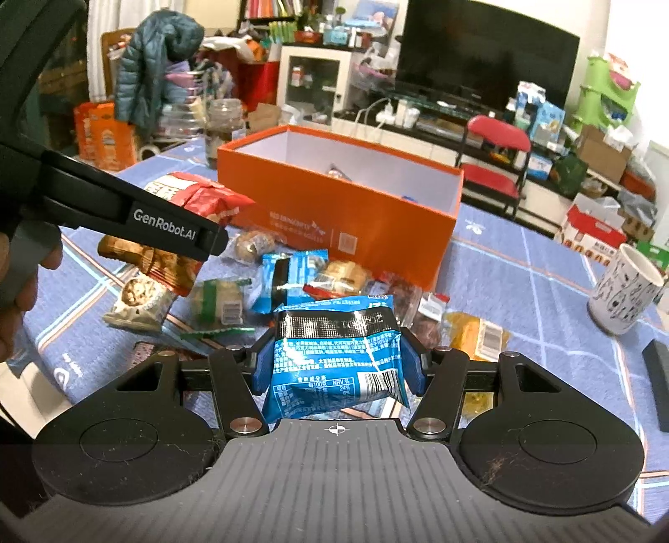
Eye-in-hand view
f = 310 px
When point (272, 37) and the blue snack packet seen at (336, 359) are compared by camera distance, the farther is point (272, 37).
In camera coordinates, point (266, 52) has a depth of 1.62 m.
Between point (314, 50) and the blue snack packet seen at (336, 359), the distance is 1.93 m.
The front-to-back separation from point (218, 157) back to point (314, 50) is 1.20 m.
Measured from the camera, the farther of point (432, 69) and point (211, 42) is point (432, 69).
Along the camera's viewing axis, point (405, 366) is 0.11 m out.
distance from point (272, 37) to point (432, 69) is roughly 1.13 m
